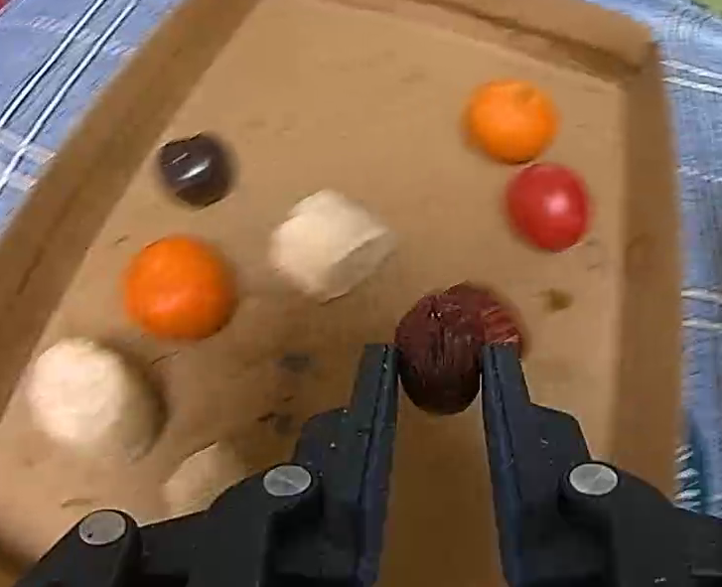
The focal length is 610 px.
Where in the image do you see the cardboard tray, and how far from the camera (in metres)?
(336, 78), 0.259 metres

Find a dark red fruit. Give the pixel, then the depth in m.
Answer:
(439, 363), 0.119 m

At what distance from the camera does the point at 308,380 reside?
0.19 metres

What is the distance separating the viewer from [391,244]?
201 mm

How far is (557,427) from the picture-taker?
89mm

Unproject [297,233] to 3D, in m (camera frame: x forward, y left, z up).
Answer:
(0.184, 0.019, 0.018)

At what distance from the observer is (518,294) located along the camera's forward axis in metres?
0.21

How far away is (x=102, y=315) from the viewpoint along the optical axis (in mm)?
196

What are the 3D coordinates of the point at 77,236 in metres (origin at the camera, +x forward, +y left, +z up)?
(0.201, 0.102, 0.017)

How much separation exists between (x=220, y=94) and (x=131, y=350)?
0.393 feet

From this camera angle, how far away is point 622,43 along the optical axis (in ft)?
0.84

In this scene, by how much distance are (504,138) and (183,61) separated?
0.453ft

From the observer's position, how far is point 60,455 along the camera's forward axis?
172 millimetres

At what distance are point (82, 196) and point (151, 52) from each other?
63mm

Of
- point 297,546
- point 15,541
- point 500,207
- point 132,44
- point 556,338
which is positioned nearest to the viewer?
point 297,546

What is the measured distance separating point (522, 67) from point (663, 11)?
12.0 centimetres

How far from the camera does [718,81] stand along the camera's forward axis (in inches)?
11.59

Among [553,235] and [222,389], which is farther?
[553,235]
